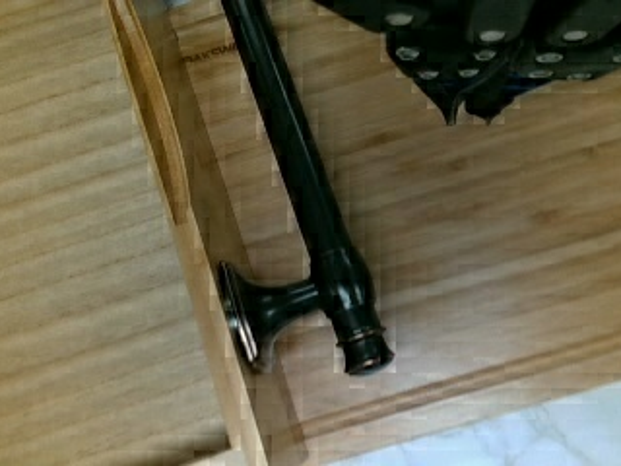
Of the spot at <348, 152> and the spot at <262, 103>, the more remote from the camera is the spot at <348, 152>.
The image puts the spot at <220, 255> at a depth of 0.287 m.
The spot at <247, 294> sits 0.272 m from the camera.
The camera is separated from the spot at <497, 303> by 0.326 m.
From the spot at <220, 255> to the spot at <247, 294> it is 0.027 m.
Seen from the camera, the spot at <138, 158> lies at a depth of 0.370 m.
The range from the camera to the spot at <206, 397> is 0.336 m.
